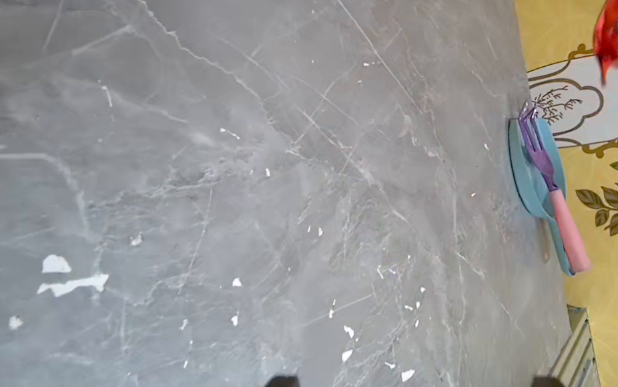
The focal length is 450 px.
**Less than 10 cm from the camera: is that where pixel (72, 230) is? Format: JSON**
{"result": false}

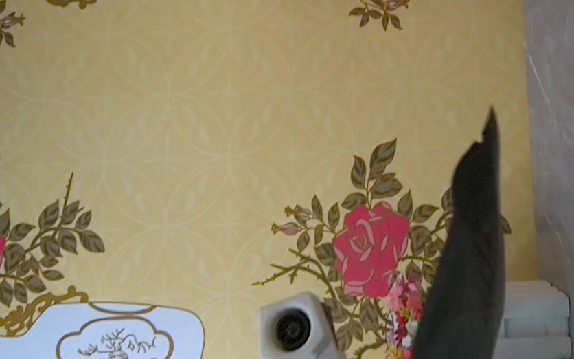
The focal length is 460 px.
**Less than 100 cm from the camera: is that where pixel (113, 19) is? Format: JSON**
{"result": true}

